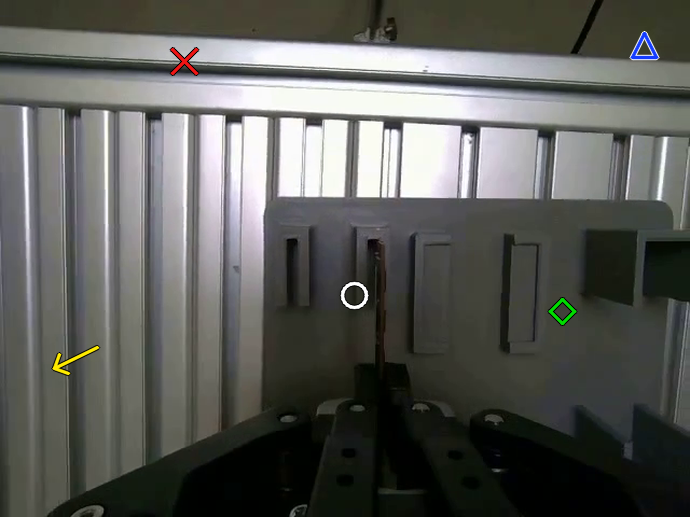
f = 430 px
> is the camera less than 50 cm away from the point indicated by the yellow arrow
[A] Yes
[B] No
A
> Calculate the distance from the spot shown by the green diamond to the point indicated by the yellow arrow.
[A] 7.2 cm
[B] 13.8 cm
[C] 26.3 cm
C
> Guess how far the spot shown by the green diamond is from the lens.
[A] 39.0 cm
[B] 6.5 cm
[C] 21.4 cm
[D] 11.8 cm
C
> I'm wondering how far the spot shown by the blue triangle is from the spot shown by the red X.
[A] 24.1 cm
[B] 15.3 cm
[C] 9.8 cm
A
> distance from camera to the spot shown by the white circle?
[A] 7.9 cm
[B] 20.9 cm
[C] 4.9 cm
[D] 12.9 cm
B
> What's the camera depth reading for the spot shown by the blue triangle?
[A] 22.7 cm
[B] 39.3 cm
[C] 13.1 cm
A
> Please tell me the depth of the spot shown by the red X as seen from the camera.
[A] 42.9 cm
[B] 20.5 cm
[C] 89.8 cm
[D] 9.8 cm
B
